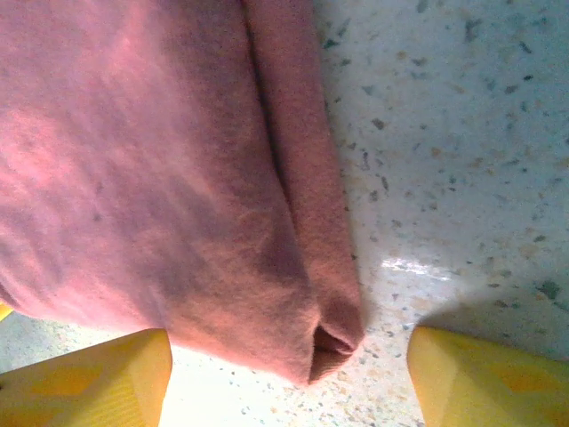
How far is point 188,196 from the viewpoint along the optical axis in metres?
0.07

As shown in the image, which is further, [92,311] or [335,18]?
[92,311]

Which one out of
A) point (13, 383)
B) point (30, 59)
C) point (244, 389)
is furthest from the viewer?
point (244, 389)

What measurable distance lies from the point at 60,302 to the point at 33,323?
0.625 ft

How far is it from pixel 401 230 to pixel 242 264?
37 mm

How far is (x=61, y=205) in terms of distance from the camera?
0.346ft

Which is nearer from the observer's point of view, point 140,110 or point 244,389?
point 140,110

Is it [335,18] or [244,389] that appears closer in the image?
[335,18]

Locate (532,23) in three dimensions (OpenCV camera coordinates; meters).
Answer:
(0.040, -0.031, 0.056)

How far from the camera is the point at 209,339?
8.5 cm

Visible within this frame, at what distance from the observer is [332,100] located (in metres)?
0.08

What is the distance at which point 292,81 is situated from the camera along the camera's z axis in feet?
0.23

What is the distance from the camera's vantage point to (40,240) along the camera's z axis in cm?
11.8

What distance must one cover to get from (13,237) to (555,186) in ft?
0.53

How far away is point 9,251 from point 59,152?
0.06m

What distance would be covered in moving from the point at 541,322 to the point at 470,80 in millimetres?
52

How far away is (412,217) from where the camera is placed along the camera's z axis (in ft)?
0.26

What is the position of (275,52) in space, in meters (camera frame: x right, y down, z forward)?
(-0.002, -0.033, 0.069)

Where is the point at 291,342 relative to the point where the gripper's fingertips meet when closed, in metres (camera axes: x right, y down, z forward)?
(0.000, -0.007, -0.015)

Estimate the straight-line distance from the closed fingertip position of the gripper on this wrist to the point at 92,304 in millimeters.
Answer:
65

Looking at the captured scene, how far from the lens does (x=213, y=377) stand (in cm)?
15.2

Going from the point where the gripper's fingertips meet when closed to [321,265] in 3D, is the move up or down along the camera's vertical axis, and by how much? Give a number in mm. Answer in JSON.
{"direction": "up", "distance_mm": 23}

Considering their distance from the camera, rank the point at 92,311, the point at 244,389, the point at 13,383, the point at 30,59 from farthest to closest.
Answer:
the point at 244,389, the point at 92,311, the point at 30,59, the point at 13,383

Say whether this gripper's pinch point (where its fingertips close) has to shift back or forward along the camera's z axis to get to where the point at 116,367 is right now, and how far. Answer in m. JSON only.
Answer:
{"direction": "back", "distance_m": 0.023}

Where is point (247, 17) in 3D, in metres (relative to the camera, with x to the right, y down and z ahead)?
(-0.007, -0.039, 0.067)

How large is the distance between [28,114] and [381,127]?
95 mm

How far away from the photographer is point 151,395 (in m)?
0.08
